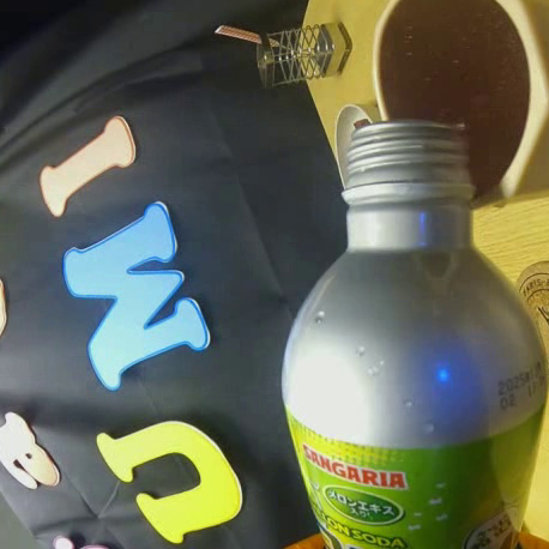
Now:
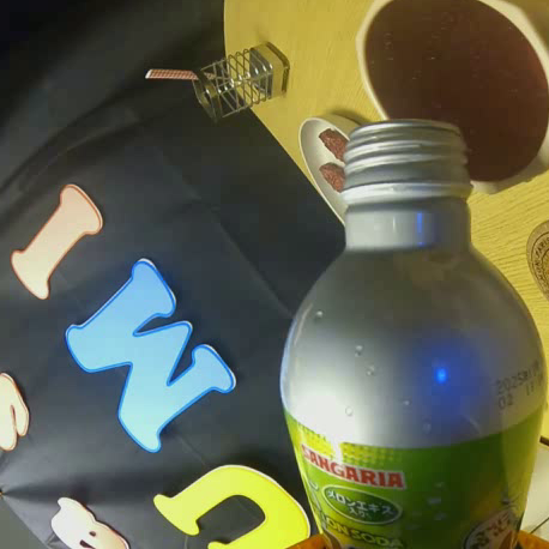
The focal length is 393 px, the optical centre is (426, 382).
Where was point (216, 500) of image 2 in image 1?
[157, 453]
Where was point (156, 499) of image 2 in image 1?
[99, 437]
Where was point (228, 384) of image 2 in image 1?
[201, 342]
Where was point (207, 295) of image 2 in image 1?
[208, 251]
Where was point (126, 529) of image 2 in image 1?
[62, 459]
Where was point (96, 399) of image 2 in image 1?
[72, 324]
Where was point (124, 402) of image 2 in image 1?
[97, 334]
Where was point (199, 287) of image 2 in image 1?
[202, 241]
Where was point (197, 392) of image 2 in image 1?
[169, 342]
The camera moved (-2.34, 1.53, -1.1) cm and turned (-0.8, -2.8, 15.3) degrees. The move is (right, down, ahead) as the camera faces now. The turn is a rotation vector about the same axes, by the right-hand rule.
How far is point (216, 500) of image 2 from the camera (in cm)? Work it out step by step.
Same point in image 1: (157, 453)
Lens distortion: too large to triangulate
Depth by eye ≈ 69.7 cm
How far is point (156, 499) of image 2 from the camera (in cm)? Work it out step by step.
Same point in image 1: (99, 437)
Lens distortion: too large to triangulate
Depth by eye ≈ 66.1 cm
